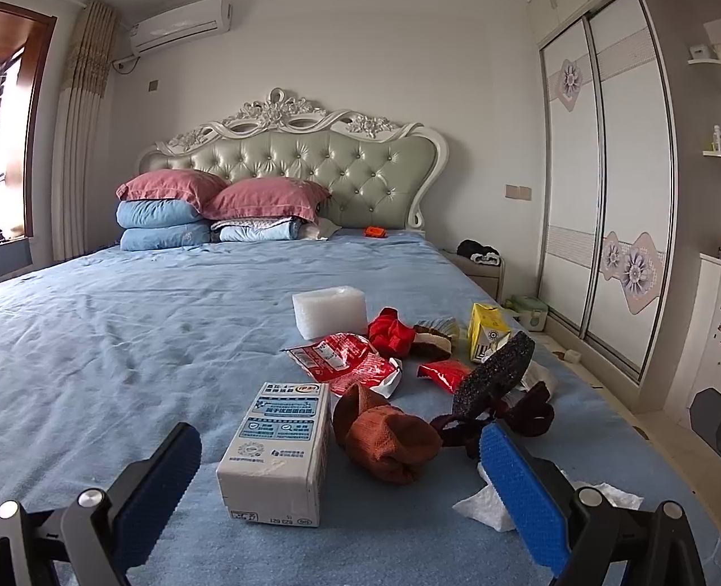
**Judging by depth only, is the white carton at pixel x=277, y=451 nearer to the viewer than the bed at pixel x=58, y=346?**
Yes.

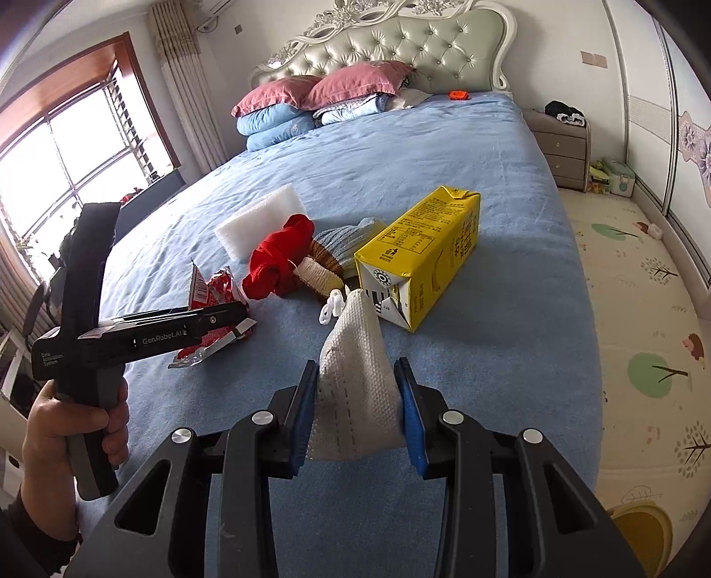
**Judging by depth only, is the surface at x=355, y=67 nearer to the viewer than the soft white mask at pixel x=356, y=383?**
No.

